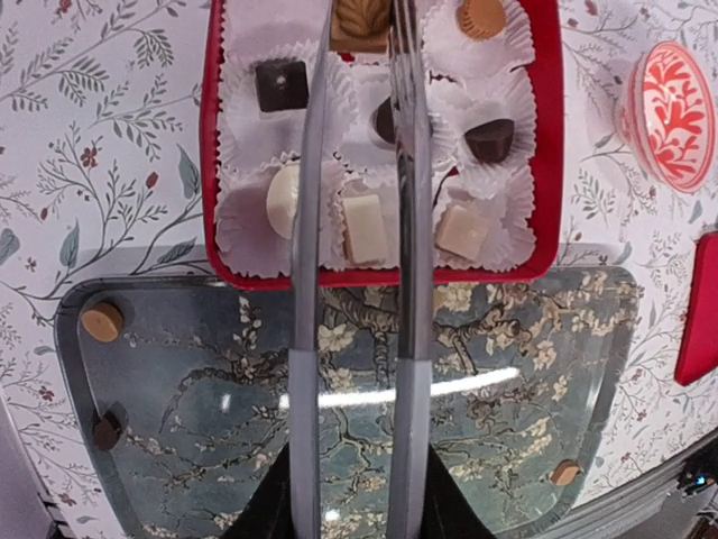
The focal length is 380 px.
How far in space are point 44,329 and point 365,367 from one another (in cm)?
23.1

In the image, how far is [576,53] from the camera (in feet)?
0.755

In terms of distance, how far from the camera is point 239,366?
0.755 ft

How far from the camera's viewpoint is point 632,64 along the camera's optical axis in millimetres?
240

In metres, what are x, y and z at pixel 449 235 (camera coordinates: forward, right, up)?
(0.222, 0.055, 0.017)

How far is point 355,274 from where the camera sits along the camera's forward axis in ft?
0.620

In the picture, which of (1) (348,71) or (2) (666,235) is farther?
(2) (666,235)

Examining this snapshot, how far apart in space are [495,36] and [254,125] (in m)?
0.167

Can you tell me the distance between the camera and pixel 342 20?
0.100 metres

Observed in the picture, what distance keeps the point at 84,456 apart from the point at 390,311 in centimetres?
27.5

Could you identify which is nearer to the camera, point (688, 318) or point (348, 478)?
point (348, 478)

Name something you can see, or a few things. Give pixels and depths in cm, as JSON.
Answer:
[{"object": "dark square", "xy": [279, 84], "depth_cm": 18.8}, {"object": "caramel-brown chocolate", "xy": [361, 20], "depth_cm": 10.1}, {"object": "box", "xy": [209, 168], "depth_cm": 17.1}]

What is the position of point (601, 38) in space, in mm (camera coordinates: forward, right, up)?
(231, 201, 184)

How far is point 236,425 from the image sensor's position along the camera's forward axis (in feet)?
0.781

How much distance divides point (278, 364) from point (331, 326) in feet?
0.138

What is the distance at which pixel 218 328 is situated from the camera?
0.733ft

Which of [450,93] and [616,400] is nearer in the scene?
[450,93]

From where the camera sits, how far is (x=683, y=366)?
32.0 centimetres
